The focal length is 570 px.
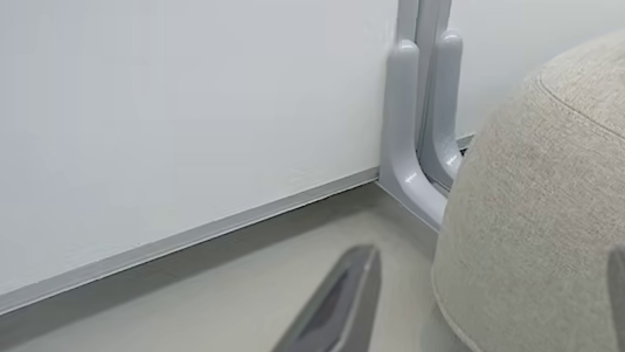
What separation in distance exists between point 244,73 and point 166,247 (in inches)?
7.92

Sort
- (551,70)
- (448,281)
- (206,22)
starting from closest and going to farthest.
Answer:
(551,70)
(448,281)
(206,22)

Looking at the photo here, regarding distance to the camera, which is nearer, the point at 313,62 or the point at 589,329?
the point at 589,329

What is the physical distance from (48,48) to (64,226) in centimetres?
16.1

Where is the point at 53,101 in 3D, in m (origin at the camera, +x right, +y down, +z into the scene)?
(-0.197, -0.055, 0.527)

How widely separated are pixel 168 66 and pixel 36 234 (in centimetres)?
18.8

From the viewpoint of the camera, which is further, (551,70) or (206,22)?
(206,22)

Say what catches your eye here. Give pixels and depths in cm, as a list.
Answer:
- grey post (431,66): 70.8 cm

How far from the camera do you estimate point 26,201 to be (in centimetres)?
55.4

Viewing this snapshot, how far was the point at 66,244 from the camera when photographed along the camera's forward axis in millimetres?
590

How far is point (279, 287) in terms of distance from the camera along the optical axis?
2.272 ft

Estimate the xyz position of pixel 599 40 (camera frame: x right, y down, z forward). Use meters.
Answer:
(0.226, -0.113, 0.435)

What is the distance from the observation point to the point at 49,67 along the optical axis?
0.515 meters

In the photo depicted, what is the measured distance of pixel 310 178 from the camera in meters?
0.704

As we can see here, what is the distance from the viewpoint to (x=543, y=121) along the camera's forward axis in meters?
0.380

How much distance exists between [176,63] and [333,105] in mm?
176

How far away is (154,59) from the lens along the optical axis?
1.808 feet

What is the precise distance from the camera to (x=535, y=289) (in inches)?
14.92
